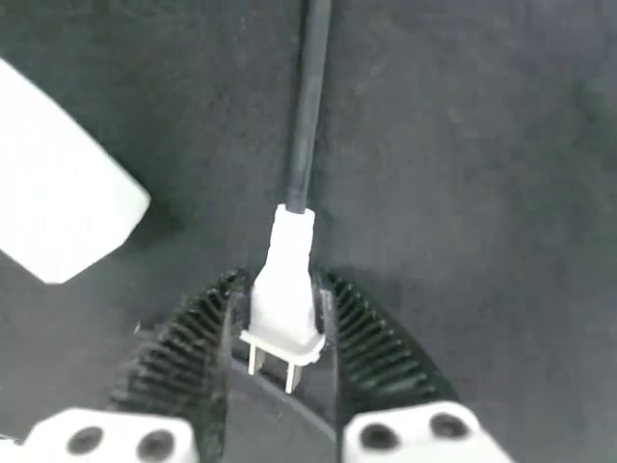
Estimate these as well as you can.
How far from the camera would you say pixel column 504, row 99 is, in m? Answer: 0.096 metres
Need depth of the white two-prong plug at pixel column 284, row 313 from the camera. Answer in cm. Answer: 12.2 centimetres
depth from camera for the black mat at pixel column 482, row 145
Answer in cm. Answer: 10.2 centimetres
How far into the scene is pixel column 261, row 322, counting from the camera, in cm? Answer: 12.3 centimetres
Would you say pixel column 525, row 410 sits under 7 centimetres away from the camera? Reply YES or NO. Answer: NO
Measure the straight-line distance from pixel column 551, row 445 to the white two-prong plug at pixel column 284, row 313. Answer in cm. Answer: 11.9 centimetres
